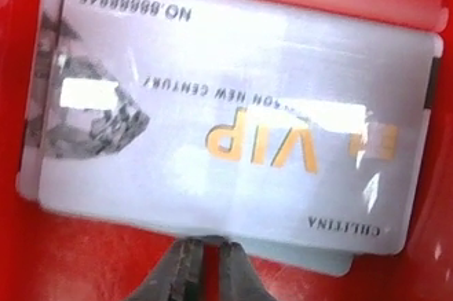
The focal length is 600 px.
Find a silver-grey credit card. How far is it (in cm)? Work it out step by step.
Location: (234, 120)
Endpoints: (47, 85), (421, 151)
Span in pixels = √((421 - 47)² + (151 - 85)²) = 380 px
Actual span ≈ 8.9 cm
Distance = focal length × actual span / span in pixels = 600 × 8.9 / 380 = 14.1 cm
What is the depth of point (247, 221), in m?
0.142
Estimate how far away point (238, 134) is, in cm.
13.9
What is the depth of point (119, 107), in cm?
13.6
